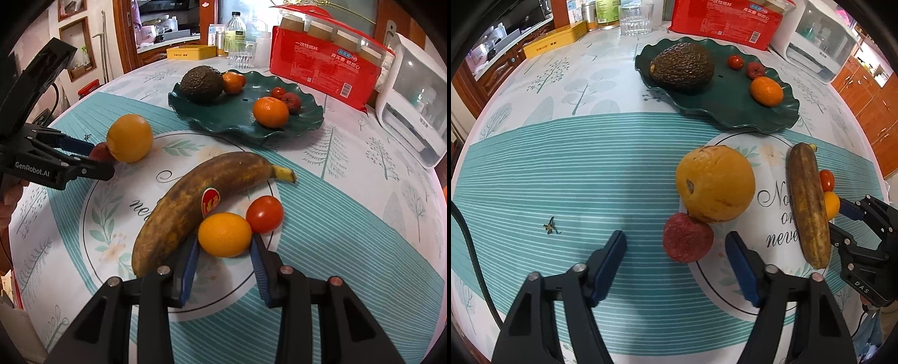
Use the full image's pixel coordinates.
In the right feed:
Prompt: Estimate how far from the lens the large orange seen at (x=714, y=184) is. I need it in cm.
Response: 9 cm

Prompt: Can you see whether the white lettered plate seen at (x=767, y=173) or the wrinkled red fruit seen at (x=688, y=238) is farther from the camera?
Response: the white lettered plate

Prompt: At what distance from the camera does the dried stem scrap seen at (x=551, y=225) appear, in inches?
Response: 5 in

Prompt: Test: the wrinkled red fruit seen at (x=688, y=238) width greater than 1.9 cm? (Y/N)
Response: Y

